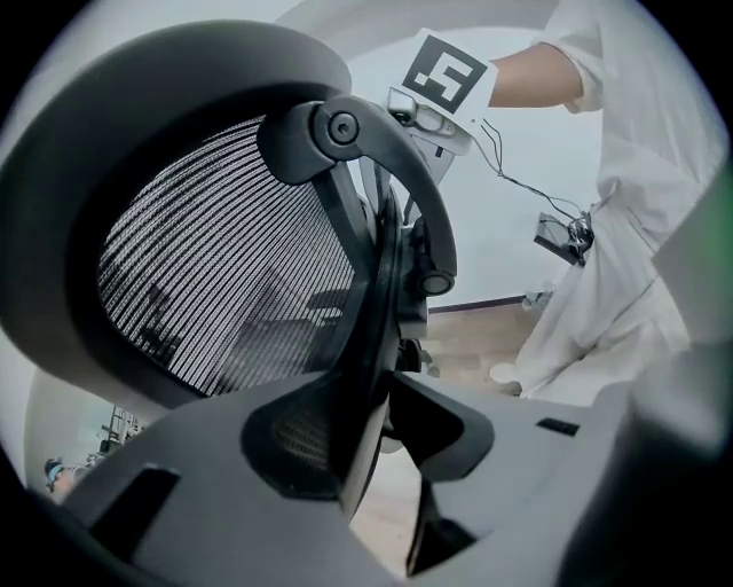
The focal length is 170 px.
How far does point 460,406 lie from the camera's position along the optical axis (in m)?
0.059
